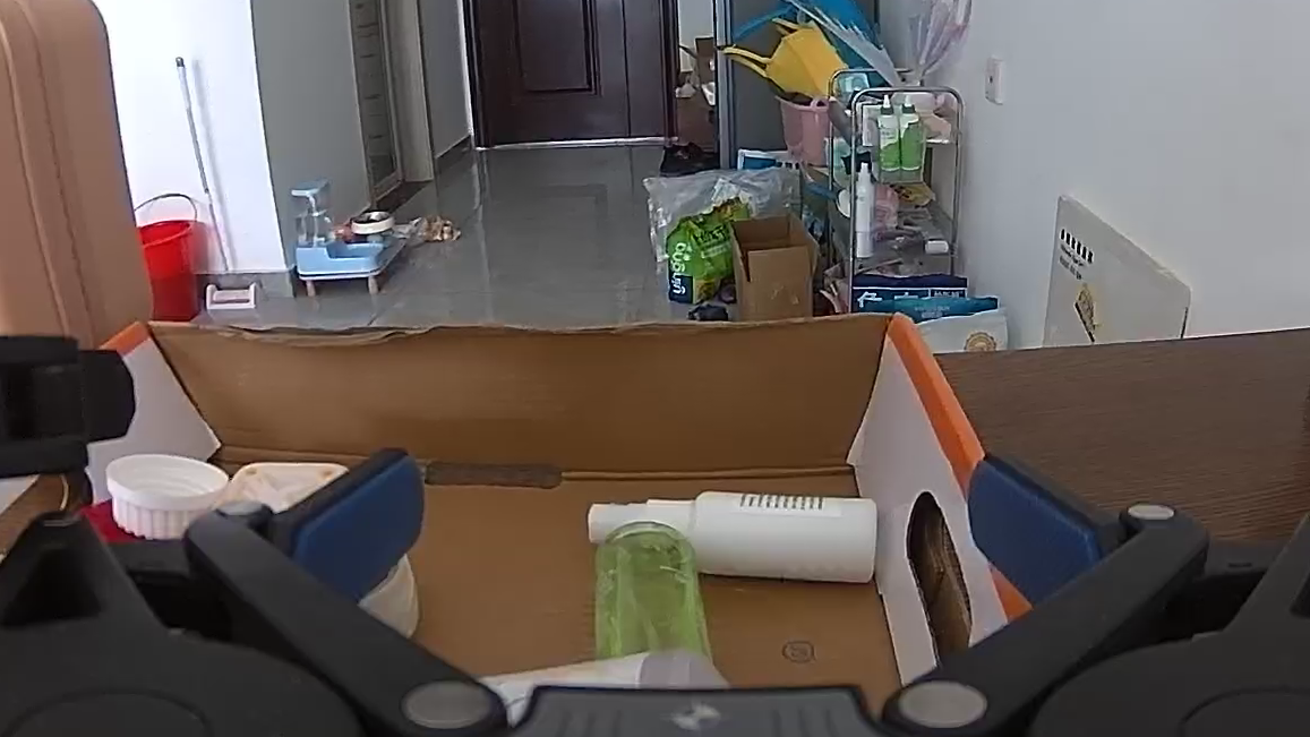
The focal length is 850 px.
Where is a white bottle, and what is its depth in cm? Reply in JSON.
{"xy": [754, 534], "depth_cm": 25.6}
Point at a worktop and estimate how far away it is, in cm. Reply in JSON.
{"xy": [1261, 485], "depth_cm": 28.9}
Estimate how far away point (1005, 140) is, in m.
1.543
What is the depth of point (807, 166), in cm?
246.4
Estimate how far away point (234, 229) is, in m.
2.523
